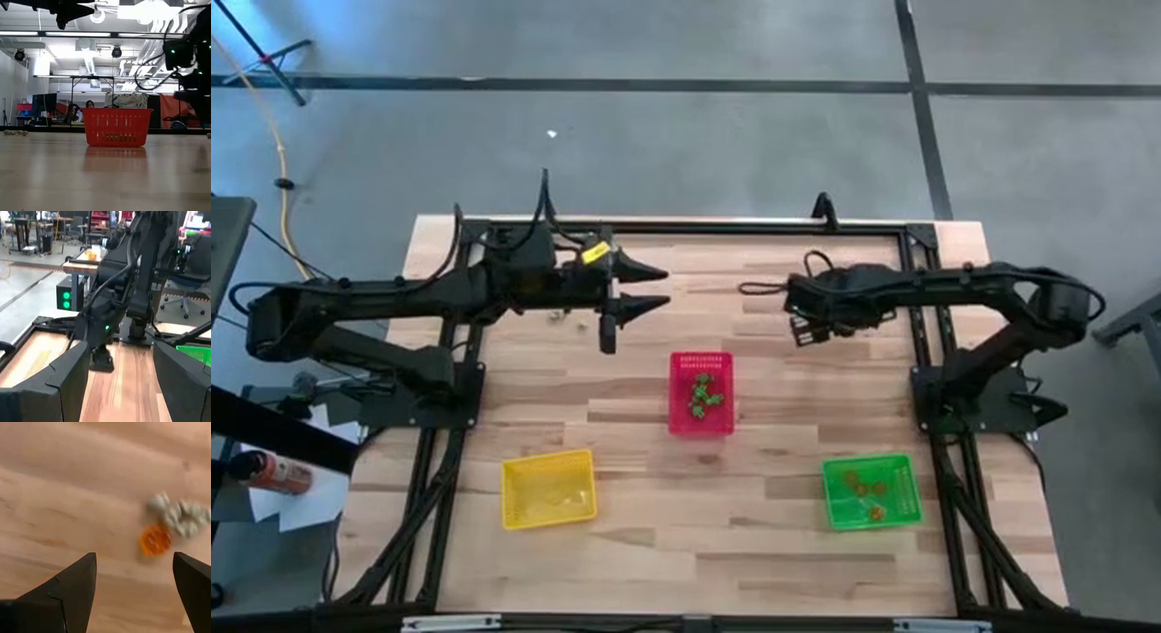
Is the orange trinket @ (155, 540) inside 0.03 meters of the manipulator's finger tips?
No.

